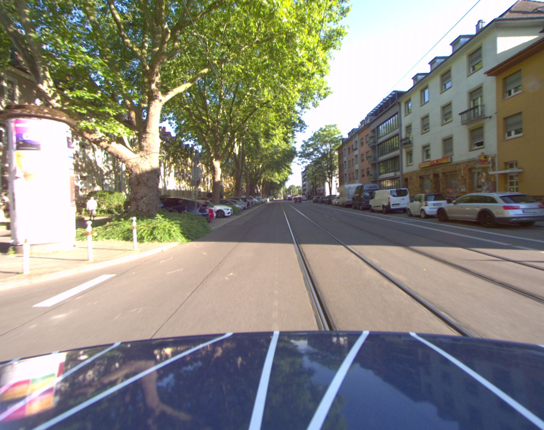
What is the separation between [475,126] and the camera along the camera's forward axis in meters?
20.4

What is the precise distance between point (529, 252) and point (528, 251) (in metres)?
0.27

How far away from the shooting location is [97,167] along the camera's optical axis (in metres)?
25.5

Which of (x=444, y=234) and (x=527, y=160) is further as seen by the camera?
(x=527, y=160)

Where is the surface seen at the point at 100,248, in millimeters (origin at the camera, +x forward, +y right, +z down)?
(8823, -5592, 1059)

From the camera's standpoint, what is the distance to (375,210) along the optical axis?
25.3 meters

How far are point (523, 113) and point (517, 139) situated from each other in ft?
5.38

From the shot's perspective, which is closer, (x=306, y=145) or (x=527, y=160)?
(x=527, y=160)

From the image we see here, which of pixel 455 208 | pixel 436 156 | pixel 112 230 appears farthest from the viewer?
pixel 436 156

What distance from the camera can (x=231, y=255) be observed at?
7.68m

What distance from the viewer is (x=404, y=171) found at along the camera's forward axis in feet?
106

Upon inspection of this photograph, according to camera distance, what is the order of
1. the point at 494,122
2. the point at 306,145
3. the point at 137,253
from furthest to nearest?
the point at 306,145, the point at 494,122, the point at 137,253

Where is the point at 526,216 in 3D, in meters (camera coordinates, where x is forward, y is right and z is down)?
(10.03, 9.81, 0.06)

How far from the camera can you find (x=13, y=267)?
6.69 metres

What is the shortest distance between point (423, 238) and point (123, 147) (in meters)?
13.4

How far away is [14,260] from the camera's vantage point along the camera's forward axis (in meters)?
7.30

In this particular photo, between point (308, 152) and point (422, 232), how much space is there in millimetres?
53413

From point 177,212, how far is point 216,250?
628cm

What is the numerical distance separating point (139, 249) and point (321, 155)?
192 feet

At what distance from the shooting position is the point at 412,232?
10.7 metres

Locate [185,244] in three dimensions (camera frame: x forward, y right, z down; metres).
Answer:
(9.63, -3.08, 1.05)

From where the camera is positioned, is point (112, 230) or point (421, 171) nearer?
point (112, 230)

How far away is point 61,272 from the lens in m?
6.13
